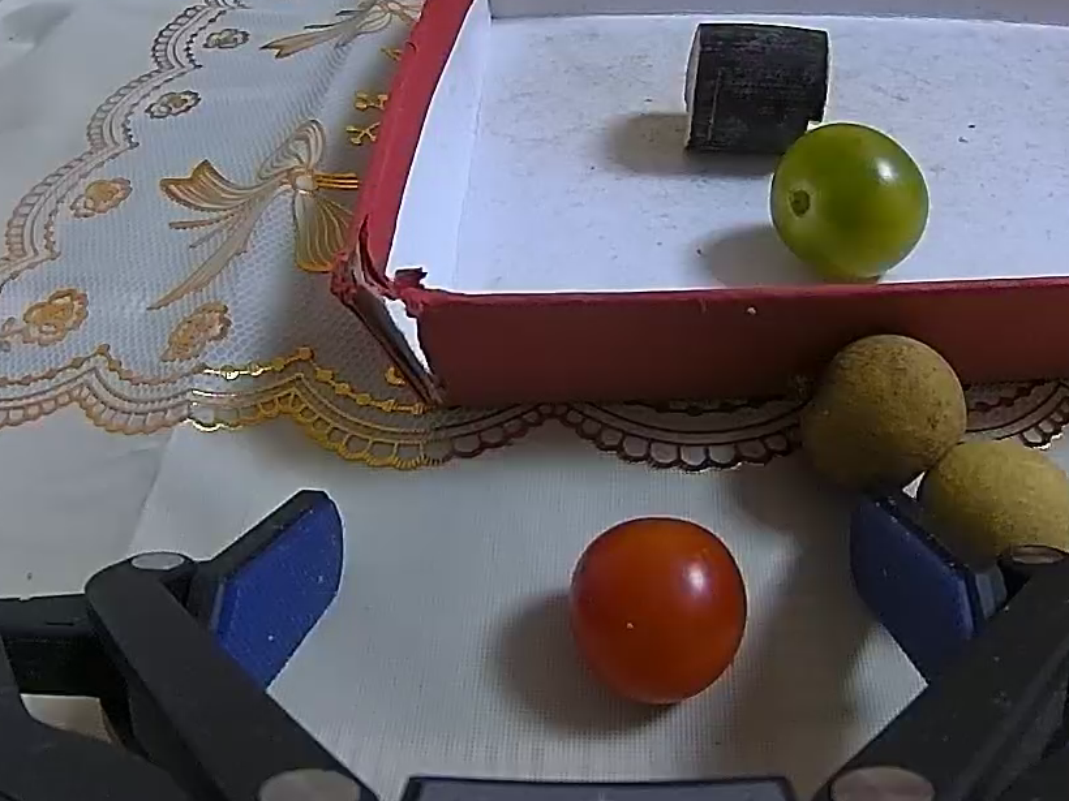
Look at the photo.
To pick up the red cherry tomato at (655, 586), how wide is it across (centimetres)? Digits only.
2.5

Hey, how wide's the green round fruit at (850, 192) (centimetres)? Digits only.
3.4

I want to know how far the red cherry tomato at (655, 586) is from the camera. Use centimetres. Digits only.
13.1

